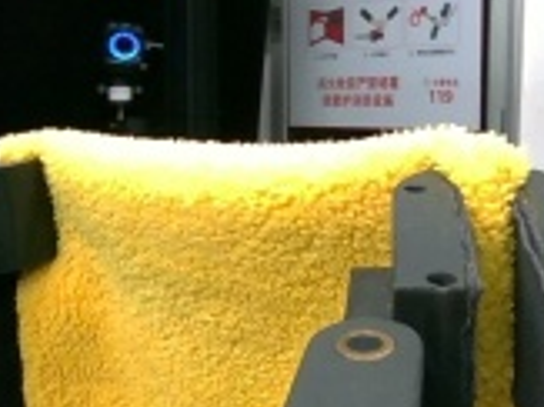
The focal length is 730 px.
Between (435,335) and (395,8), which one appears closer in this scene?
(435,335)

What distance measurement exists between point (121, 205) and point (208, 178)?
0.03 metres

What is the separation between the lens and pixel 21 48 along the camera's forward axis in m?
1.40

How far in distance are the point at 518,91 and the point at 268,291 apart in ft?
4.23

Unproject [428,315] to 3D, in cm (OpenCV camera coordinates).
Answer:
(1.7, 1.2, 7.5)

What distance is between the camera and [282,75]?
1.71m

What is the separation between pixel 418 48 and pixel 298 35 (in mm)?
333

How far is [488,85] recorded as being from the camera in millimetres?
1339

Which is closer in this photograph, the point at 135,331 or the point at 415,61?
the point at 135,331

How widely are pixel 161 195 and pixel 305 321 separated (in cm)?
4.4

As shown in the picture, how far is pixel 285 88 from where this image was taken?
5.620ft

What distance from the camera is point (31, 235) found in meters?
0.18

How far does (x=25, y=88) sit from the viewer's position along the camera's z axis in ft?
4.64

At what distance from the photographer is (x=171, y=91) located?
1531 mm

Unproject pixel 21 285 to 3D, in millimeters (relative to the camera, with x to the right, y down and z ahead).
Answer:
(-58, 19, 189)

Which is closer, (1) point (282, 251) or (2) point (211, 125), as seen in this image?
(1) point (282, 251)

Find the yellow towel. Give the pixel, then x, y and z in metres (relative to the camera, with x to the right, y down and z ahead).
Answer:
[211,285], at (-0.011, 0.016, 0.147)

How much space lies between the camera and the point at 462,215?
97 mm
